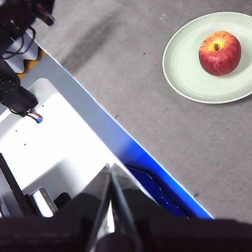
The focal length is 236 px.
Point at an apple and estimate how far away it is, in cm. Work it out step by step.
Position in the image: (219, 52)
Edge pixels: (205, 38), (235, 68)
Span in the image = sqrt((235 - 205)^2 + (68 - 38)^2) = 42 px
Real span: about 7.4 cm
Depth = focal length * real span / span in the image = 236 * 7.4 / 42 = 41.6 cm
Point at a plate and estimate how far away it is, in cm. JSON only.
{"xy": [186, 63], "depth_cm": 49.2}
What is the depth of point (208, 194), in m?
0.397
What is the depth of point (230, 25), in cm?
47.1
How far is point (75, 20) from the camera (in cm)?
65.1
